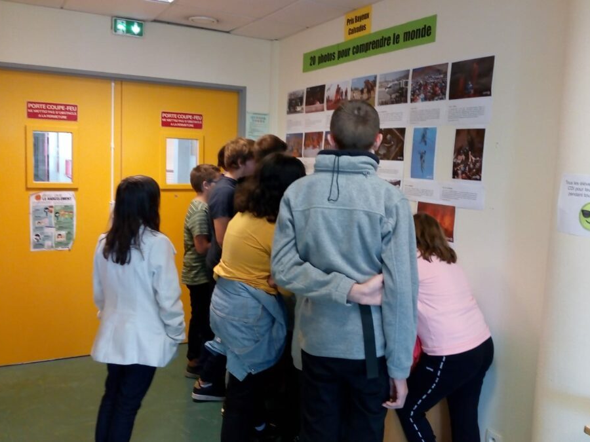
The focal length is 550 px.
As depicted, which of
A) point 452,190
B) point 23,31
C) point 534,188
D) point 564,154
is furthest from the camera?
point 23,31

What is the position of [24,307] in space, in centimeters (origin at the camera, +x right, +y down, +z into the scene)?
(-184, 59, 378)

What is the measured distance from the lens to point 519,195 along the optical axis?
228 cm

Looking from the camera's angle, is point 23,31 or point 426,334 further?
point 23,31

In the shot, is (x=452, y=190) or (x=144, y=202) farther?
(x=452, y=190)

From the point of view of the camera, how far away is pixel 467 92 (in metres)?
2.54

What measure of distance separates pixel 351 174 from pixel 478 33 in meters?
1.20

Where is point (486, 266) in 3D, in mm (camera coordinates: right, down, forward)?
(857, 203, 2451)

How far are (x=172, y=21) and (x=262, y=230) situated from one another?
7.68 feet

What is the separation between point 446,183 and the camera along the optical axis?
2.66 meters

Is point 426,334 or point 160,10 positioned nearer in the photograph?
point 426,334

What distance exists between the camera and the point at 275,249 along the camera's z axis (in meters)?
1.91

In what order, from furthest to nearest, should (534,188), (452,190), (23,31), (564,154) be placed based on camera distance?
(23,31), (452,190), (534,188), (564,154)

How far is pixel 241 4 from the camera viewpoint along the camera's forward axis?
3.38m

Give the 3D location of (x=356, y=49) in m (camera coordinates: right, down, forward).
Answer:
(0.38, -1.05, 3.36)

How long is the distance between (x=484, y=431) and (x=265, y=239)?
4.37ft

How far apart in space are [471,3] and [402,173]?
2.94 ft

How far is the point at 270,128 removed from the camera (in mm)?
4359

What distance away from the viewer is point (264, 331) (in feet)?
7.61

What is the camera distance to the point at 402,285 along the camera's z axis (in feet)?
5.60

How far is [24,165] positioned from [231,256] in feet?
7.05

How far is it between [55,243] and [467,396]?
9.47 ft

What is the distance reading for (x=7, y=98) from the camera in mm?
3611
